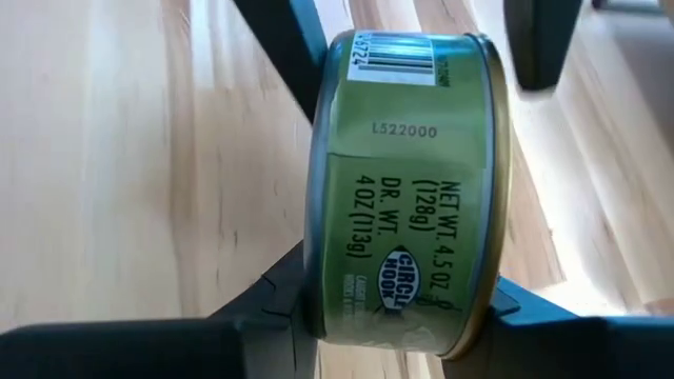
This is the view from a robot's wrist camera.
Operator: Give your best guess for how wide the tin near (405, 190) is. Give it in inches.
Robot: 1.4
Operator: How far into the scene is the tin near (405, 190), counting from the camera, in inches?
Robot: 2.3
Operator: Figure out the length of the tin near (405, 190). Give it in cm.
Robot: 6.7
